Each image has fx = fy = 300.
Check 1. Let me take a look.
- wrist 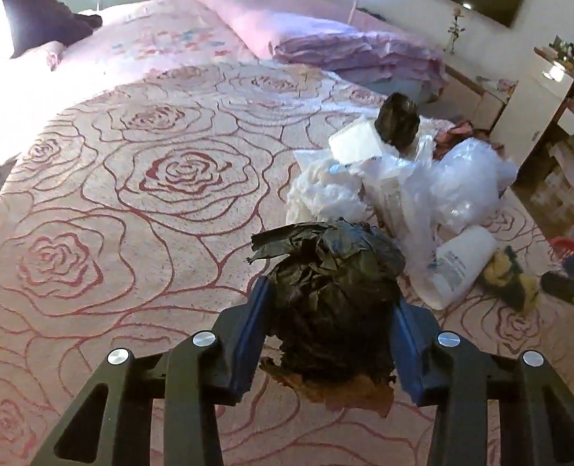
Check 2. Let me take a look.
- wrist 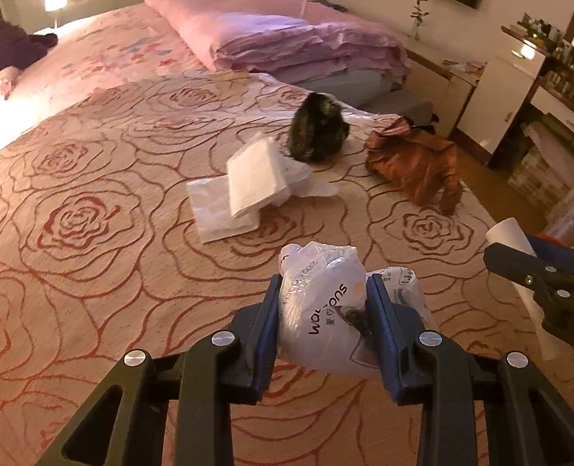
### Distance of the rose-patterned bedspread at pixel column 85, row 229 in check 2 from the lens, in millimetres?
About 194 mm.

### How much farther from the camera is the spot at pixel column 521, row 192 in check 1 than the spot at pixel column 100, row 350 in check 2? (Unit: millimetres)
1186 mm.

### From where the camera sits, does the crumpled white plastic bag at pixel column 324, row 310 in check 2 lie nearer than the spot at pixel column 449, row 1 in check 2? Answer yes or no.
Yes.

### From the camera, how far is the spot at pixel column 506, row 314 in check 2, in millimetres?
About 192 mm.

